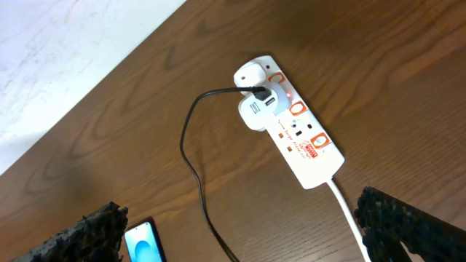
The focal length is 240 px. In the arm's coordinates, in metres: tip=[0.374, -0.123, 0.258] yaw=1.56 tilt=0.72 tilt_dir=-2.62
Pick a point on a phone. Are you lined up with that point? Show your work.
Phone: pixel (141, 236)
Spot straight below the gripper: (305, 186)
Gap right in the image: about -0.299 m
Gap up in the image: about -0.102 m
Image right, in the arm's axes = (cos(yaw), sin(yaw)) = (cos(1.56), sin(1.56)) = (0.011, 1.000)
Image up, in the arm's axes = (-sin(yaw), cos(yaw)) = (-1.000, 0.011)
Move = gap right * image right + gap up * image up = -0.299 * (0.011, 1.000) + (-0.102) * (-1.000, 0.011) = (0.099, -0.300) m
Goal = tip + move = (0.374, -0.123) + (0.099, -0.300) = (0.473, -0.423) m
Length of the move = sqrt(0.099^2 + (-0.300)^2) = 0.316 m
Lined up (within 0.02 m)? 0.316 >= 0.02, so no
